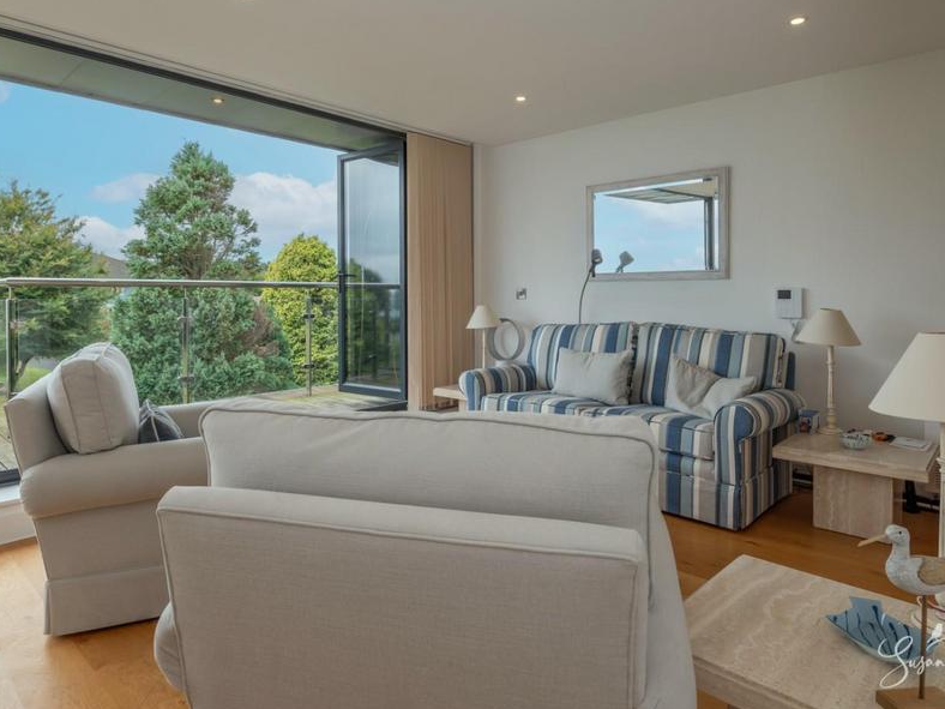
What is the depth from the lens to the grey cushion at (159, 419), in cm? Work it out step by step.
Opposite edges: (138, 434), (182, 434)
True span across the view ≈ 16.6 cm
Span in pixels = 182 - 138 = 44 px
Focal length ≈ 630 px
Distance from the camera = focal length × true span / span in pixels = 630 × 16.6 / 44 = 237.7 cm
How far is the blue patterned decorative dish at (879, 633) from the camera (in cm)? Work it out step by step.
Opposite edges: (841, 610), (915, 659)
True span across the view ≈ 16.3 cm
Span in pixels = √((915 - 841)² + (659 - 610)²) = 89 px
Distance from the camera = focal length × true span / span in pixels = 630 × 16.3 / 89 = 115.4 cm
